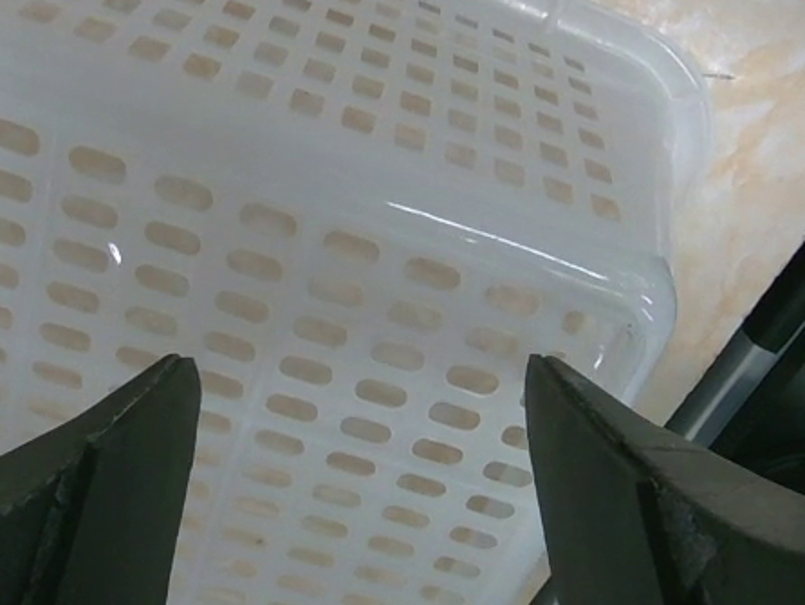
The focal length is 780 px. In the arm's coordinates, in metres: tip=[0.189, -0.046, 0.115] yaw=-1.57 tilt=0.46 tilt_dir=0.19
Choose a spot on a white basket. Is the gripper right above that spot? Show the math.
White basket: pixel (123, 204)
Where the gripper would land: (361, 364)
Gap right in the picture: about -0.044 m
Gap up in the picture: about 0.032 m
Picture right, in the arm's axes = (cos(yaw), sin(yaw)) = (cos(-1.57), sin(-1.57)) = (0.001, -1.000)
Picture up, in the arm's axes = (-sin(yaw), cos(yaw)) = (1.000, 0.001)
Move = gap right * picture right + gap up * picture up = -0.044 * (0.001, -1.000) + 0.032 * (1.000, 0.001) = (0.032, 0.044) m
Goal = tip + move = (0.189, -0.046) + (0.032, 0.044) = (0.221, -0.002) m
Length of the move = sqrt(0.032^2 + 0.044^2) = 0.054 m
Lined up (within 0.02 m)? 0.054 >= 0.02, so no
